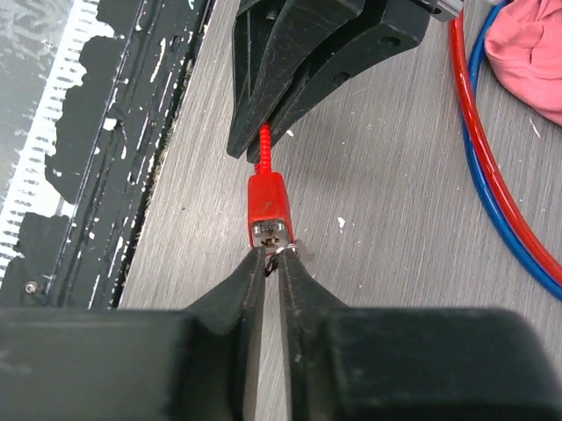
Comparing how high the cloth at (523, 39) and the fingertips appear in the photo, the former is higher.
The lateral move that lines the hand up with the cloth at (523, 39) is 26.9 cm right.
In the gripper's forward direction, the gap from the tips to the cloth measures 30.0 cm.
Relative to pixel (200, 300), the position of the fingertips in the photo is higher.
